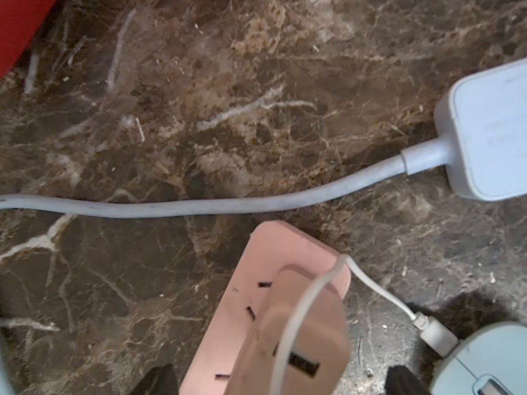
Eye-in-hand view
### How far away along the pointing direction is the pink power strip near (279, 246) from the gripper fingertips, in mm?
About 48 millimeters.

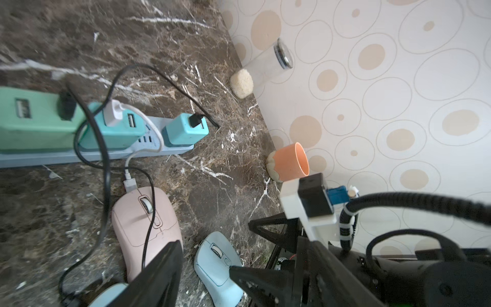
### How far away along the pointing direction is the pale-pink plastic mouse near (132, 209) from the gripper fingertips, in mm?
About 72 millimeters.

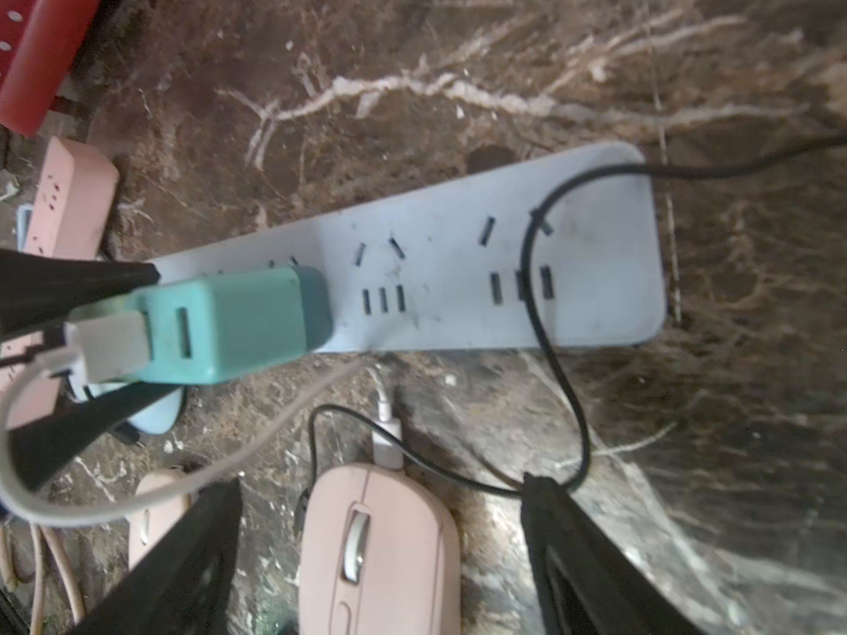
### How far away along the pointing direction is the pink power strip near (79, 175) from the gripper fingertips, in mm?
About 181 millimeters.

